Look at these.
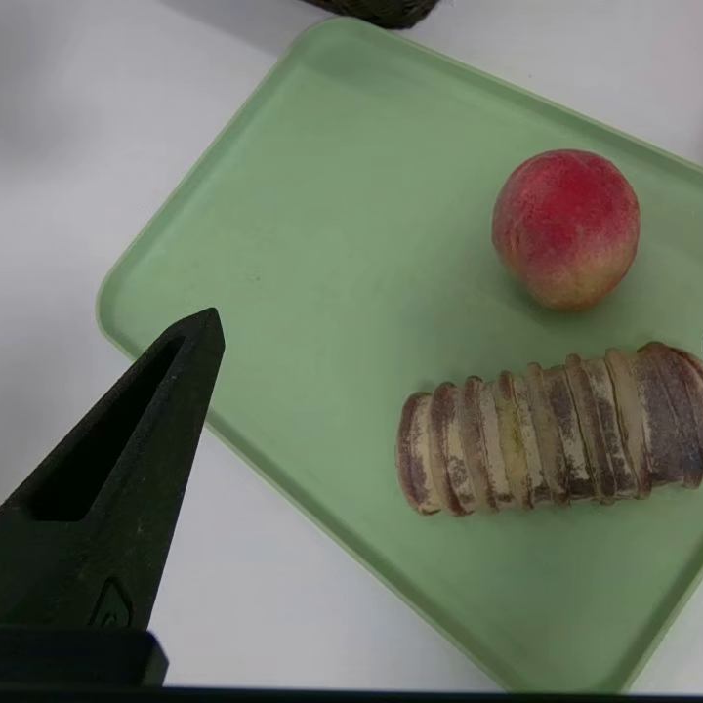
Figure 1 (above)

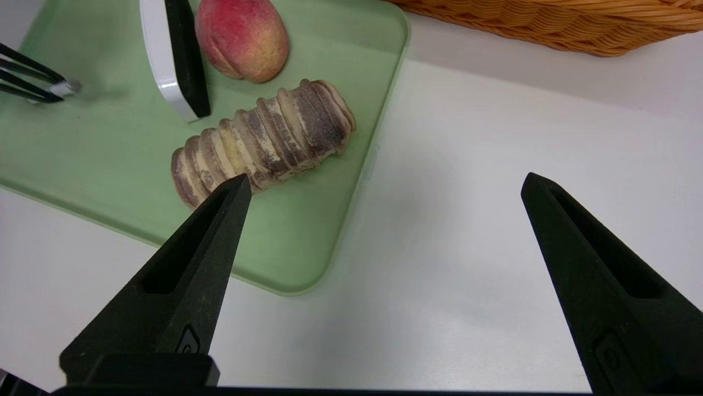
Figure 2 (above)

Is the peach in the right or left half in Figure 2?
Left.

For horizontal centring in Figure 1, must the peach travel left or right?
Left.

